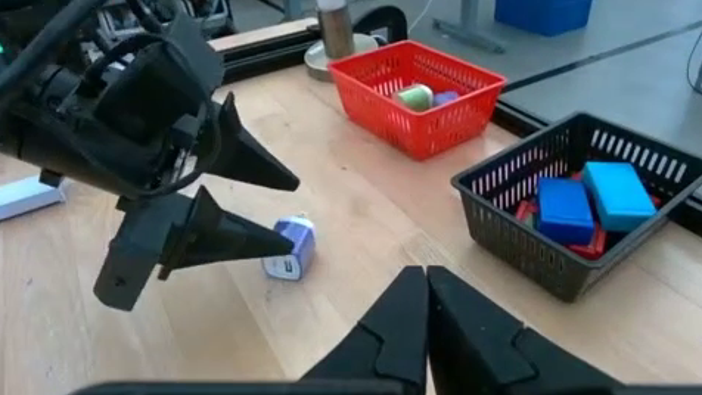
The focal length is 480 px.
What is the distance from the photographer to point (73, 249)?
0.38 meters

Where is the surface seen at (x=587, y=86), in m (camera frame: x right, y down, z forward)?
(1.227, -0.577, 2.408)

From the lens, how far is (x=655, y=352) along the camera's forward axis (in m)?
0.26

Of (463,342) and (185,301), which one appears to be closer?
(463,342)

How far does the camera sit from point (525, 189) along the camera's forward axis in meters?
0.37

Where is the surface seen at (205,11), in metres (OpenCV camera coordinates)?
(-0.611, -0.789, 2.058)

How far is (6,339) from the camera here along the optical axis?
0.31 meters

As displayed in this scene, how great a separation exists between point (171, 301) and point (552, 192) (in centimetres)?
27.8

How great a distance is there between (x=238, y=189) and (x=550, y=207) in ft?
0.86

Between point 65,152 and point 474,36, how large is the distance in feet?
9.88

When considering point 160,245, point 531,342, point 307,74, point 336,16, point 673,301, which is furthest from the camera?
point 307,74

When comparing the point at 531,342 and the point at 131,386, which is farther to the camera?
the point at 531,342

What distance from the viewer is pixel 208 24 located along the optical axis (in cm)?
206.4

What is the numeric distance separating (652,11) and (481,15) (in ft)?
3.93

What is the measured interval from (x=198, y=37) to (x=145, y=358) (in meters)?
0.19

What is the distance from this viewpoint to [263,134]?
1.665ft

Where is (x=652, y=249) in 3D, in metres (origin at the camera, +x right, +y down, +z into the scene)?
(0.216, 0.037, 0.328)

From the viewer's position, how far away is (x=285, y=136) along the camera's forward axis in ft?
1.64

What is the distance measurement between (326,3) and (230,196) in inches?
11.09

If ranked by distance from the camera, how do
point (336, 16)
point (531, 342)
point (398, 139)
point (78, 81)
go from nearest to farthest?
point (531, 342), point (78, 81), point (398, 139), point (336, 16)

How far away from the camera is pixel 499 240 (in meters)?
0.32

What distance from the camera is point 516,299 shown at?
12.01 inches

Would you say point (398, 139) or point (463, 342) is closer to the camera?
point (463, 342)
